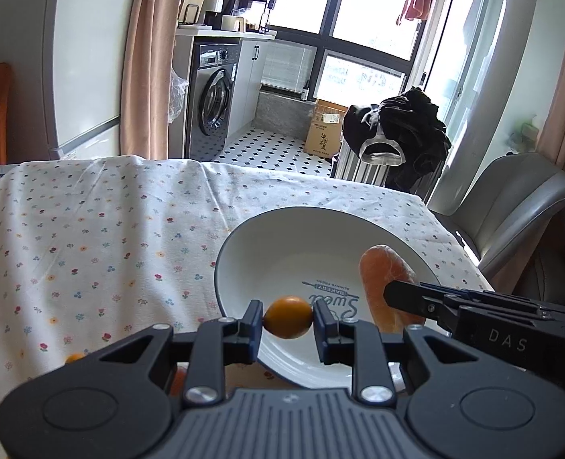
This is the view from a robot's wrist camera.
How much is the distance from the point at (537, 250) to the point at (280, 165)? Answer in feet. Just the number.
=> 5.6
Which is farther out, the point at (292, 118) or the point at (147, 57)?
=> point at (292, 118)
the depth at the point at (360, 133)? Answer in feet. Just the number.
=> 3.6
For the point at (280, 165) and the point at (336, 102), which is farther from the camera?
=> point at (336, 102)
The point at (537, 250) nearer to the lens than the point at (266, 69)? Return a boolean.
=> true
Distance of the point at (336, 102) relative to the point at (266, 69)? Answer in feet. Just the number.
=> 2.4
